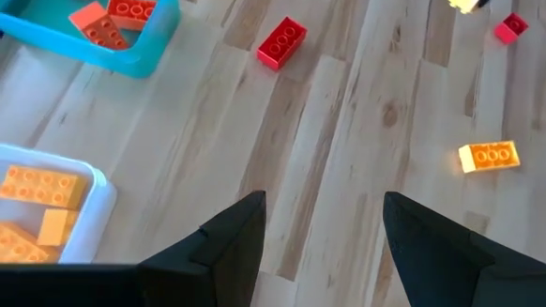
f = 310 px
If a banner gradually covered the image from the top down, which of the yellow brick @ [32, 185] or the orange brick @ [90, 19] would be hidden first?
The orange brick.
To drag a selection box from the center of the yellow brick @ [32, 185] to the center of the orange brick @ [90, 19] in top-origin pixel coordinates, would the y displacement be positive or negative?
Negative.
